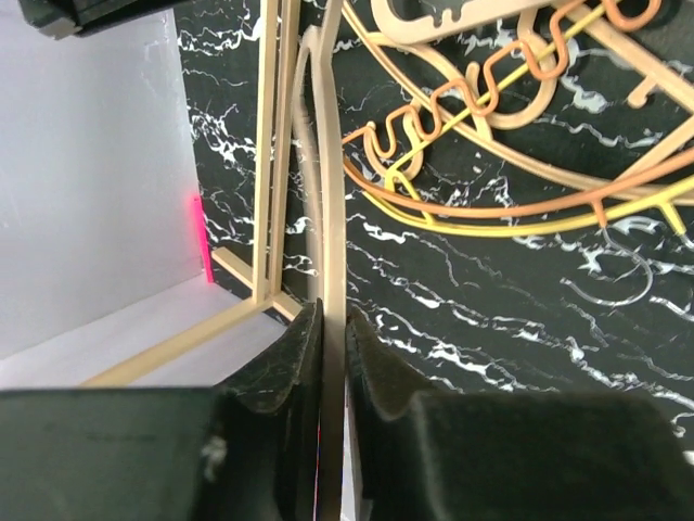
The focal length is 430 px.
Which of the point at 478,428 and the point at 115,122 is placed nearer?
the point at 478,428

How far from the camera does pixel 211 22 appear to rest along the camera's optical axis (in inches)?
19.93

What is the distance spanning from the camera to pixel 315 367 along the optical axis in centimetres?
11.2

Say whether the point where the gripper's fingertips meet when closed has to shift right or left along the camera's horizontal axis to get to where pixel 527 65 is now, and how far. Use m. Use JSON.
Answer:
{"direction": "right", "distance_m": 0.125}

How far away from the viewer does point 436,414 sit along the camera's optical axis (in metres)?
0.03

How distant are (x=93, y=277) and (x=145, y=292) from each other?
0.09 m

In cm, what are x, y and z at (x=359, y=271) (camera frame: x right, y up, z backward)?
(2.3, -1.0, -48.6)

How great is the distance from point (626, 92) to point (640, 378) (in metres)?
0.21

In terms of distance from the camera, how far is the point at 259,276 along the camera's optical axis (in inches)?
22.07

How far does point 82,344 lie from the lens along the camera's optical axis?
61.2 cm

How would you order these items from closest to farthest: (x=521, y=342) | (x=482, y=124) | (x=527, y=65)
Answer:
(x=527, y=65) < (x=482, y=124) < (x=521, y=342)

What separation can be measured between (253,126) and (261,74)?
0.375 feet

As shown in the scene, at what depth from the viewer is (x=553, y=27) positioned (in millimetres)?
251

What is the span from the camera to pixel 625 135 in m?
0.27

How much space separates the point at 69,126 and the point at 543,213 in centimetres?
55.9

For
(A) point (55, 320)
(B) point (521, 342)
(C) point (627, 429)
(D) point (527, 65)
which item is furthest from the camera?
(A) point (55, 320)

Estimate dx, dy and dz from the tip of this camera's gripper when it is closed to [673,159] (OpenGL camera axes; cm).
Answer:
(19.1, 7.8, -8.8)

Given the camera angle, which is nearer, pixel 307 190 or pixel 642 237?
pixel 642 237

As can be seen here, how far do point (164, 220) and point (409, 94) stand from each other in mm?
467

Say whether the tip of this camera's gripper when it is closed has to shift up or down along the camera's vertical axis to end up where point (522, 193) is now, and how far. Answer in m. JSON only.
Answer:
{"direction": "up", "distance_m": 0.073}

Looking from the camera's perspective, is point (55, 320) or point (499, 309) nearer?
point (499, 309)

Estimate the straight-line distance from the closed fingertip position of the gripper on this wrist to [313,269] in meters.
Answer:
0.39

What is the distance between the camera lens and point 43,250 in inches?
22.35

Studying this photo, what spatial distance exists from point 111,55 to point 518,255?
1.783 feet

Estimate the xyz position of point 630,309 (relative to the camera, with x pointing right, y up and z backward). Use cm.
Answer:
(21.2, -3.4, -30.6)

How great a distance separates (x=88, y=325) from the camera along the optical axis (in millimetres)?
646

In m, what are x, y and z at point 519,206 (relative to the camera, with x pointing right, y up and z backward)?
(0.138, 0.043, -0.323)
